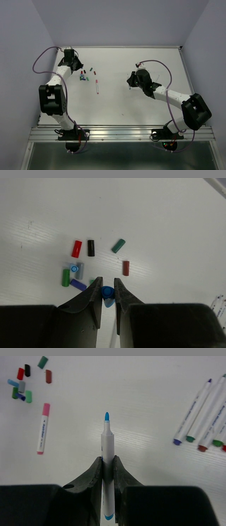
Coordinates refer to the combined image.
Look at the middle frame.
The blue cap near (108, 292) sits 28 mm from the gripper's fingertips.
